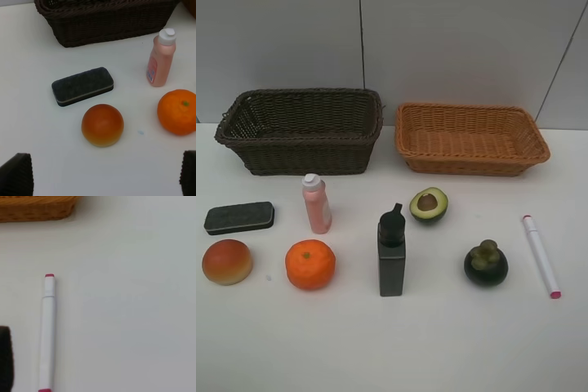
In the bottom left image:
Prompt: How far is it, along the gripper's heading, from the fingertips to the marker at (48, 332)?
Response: roughly 24.2 cm

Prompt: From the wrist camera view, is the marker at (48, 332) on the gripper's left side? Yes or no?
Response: yes

